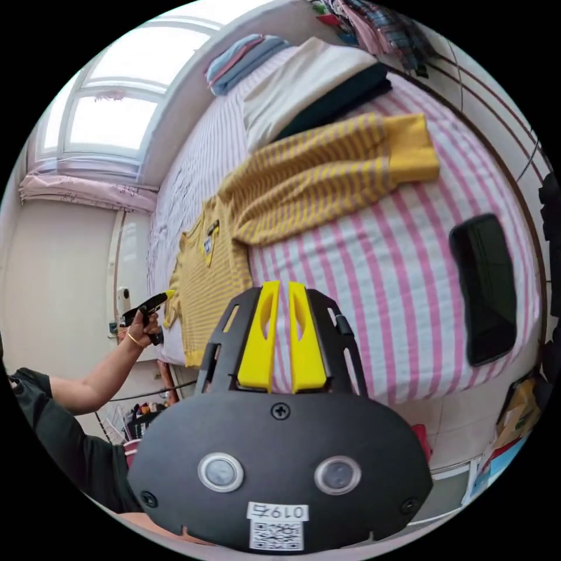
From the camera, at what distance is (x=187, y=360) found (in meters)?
0.82

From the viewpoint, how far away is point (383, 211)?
22.0 cm

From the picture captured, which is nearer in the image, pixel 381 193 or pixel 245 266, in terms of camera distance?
pixel 381 193

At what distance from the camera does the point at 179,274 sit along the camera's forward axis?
92.8 centimetres

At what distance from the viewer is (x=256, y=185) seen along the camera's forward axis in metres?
0.41

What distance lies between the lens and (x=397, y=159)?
161mm

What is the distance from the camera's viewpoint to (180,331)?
3.164 feet

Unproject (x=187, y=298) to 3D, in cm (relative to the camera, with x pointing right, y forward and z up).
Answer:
(-50.6, 79.9, -6.5)

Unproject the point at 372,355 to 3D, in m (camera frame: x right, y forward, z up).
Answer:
(0.155, 0.242, -0.117)

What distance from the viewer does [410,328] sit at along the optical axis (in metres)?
0.20

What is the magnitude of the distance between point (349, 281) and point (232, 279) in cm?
33.4

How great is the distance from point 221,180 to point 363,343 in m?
0.77

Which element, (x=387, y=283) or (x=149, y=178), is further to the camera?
(x=149, y=178)

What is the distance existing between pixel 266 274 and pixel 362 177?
29.1 cm

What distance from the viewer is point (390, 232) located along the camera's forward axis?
219 millimetres

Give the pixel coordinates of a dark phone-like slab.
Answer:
[484, 286]

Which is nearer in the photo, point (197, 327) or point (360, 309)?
point (360, 309)

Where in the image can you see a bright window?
(117,111)

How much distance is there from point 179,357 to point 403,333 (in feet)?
4.38
